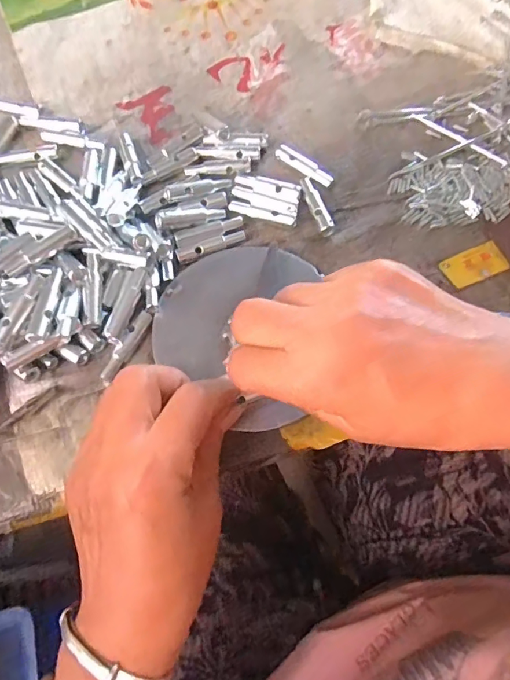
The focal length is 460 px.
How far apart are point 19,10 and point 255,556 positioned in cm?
53.7

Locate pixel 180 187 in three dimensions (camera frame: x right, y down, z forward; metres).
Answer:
(-0.055, -0.112, 0.345)

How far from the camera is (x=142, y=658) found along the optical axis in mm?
207

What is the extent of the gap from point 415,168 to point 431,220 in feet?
0.161

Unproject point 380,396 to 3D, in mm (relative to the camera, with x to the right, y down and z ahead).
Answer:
(53, 24, 195)

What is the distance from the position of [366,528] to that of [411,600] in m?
0.111

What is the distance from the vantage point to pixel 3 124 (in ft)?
1.242

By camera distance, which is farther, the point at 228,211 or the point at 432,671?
the point at 228,211

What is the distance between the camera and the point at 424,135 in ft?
1.231

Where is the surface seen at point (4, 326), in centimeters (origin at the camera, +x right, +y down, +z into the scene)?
(-15.2, -0.8, 28.1)

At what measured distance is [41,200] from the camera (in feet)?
1.144

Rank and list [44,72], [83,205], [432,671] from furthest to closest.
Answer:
[44,72]
[83,205]
[432,671]

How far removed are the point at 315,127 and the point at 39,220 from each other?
0.226 meters

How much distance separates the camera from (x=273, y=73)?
1.321ft

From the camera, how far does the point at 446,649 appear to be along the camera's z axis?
0.265 metres

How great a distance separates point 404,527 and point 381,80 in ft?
1.314

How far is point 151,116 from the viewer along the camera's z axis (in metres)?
0.389

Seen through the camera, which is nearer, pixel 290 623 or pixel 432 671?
pixel 432 671

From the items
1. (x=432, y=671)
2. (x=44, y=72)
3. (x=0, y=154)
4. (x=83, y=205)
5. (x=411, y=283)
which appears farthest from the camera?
(x=44, y=72)

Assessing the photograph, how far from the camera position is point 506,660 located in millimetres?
236

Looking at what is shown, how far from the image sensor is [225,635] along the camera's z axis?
1.274ft

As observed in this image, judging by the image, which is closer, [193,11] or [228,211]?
[228,211]

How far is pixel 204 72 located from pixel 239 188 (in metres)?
0.132
